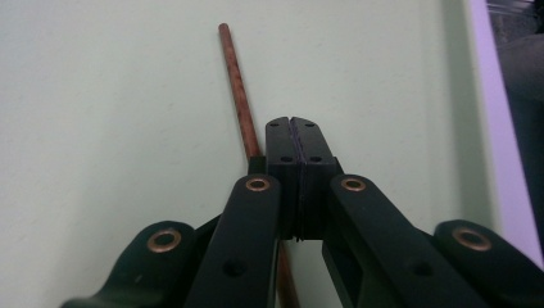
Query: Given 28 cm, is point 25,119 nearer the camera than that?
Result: Yes
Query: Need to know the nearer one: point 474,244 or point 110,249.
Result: Point 474,244
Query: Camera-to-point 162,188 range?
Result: Around 10.9 cm
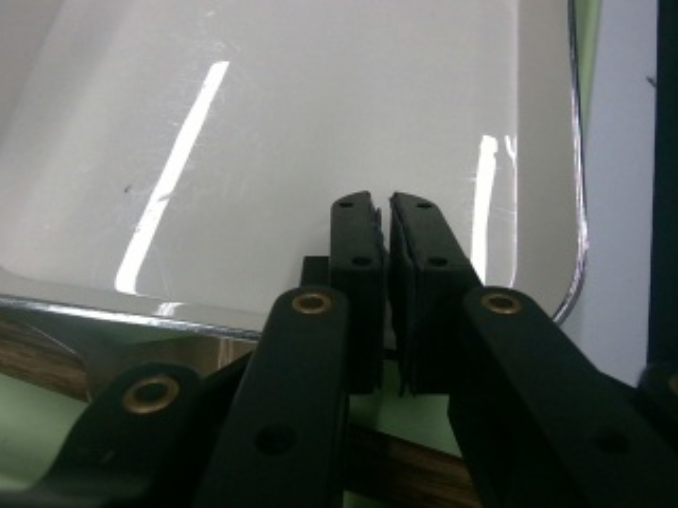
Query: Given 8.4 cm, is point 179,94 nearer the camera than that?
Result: No
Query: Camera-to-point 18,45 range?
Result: Around 13.5 cm
